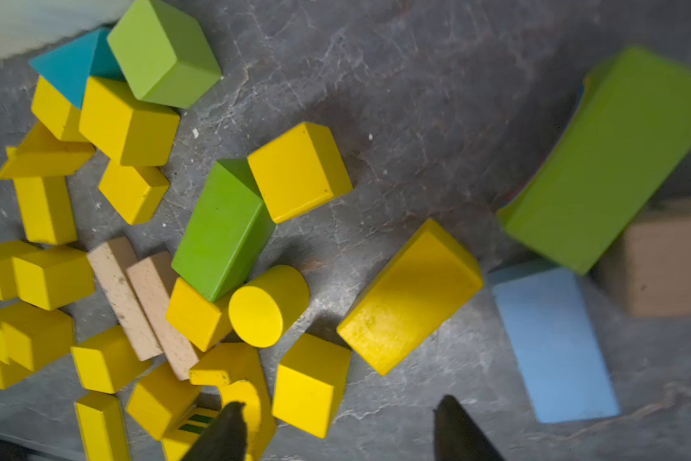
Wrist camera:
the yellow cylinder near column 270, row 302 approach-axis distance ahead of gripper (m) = 0.057
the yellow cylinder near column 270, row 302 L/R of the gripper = left
